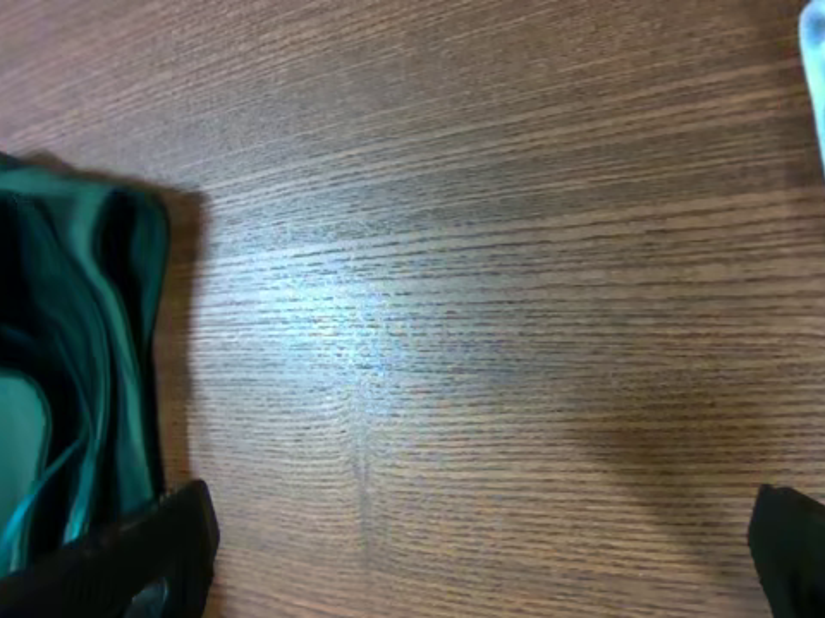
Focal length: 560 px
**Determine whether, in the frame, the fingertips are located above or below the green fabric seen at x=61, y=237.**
below

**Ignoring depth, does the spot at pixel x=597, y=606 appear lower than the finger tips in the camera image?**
yes

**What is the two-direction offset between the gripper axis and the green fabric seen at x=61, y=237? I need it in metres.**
left: 0.141 / up: 0.018

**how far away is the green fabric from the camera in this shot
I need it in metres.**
0.179

